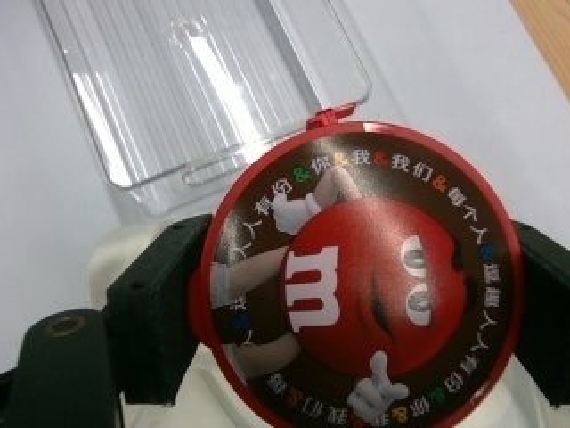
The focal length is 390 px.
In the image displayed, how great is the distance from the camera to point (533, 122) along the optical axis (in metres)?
0.321

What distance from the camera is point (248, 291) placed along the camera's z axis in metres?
0.076

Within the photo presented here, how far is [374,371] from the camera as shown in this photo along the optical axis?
0.244 feet

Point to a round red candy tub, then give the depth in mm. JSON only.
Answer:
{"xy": [355, 275], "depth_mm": 74}

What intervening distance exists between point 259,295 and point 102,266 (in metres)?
0.122

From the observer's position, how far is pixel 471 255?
0.074 meters

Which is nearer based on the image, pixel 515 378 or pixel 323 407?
pixel 323 407

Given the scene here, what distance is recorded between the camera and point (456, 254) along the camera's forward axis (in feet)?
0.242

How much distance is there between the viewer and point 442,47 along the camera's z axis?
32.7 cm

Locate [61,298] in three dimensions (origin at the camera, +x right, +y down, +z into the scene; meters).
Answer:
(-0.143, 0.054, 0.258)

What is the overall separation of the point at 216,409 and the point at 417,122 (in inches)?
9.96

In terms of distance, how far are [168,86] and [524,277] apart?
0.912 ft

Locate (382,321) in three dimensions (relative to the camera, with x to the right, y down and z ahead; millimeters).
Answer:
(19, 21, 74)

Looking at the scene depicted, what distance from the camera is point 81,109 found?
283mm

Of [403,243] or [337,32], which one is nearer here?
[403,243]

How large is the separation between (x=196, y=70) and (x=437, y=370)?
0.922 ft

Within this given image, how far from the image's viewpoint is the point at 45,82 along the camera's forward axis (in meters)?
0.285

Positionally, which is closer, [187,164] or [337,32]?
[187,164]
